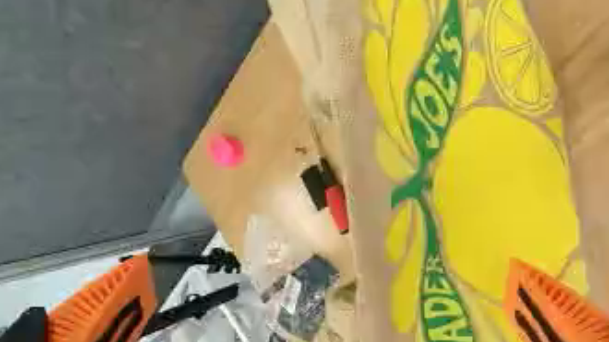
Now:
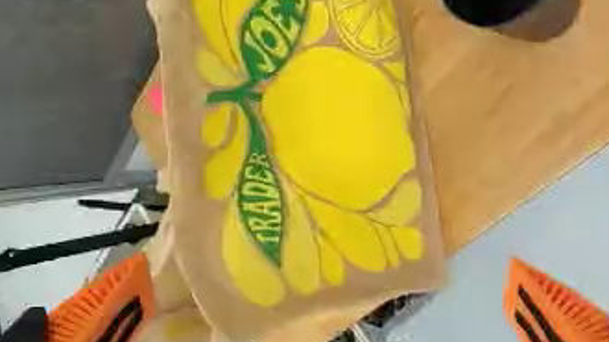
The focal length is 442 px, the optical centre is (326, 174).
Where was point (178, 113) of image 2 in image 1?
[364, 227]
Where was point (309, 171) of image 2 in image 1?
[483, 268]
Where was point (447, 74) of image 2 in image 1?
out of view
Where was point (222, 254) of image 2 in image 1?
out of view
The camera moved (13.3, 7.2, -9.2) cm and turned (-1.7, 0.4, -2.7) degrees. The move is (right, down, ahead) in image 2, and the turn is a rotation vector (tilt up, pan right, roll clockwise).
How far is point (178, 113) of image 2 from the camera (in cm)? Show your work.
In image 1: (364, 227)
Lens distortion: small
Without the rotation = (364, 227) rotated by (1.7, -0.4, 2.7) degrees = (359, 215)
Parallax in x = 359 − 178 = 181 px
Pixels from centre = 359 − 326 = 33 px
Depth = (focal length × move right − pixels from centre × move ahead) ÷ parallax = (442 × 13.3 − 33 × (-9.2)) ÷ 181 = (5878.6 − (-303.6)) ÷ 181 = 6182.2 ÷ 181 = 34.2 cm
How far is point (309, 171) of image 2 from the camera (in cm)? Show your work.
In image 1: (483, 268)
Lens distortion: small
Without the rotation = (483, 268) rotated by (1.7, -0.4, 2.7) degrees = (474, 261)
Parallax in x = 474 − 309 = 165 px
Pixels from centre = 474 − 326 = 148 px
Depth = (focal length × move right − pixels from centre × move ahead) ÷ parallax = (442 × 13.3 − 148 × (-9.2)) ÷ 165 = (5878.6 − (-1361.6)) ÷ 165 = 7240.2 ÷ 165 = 43.9 cm
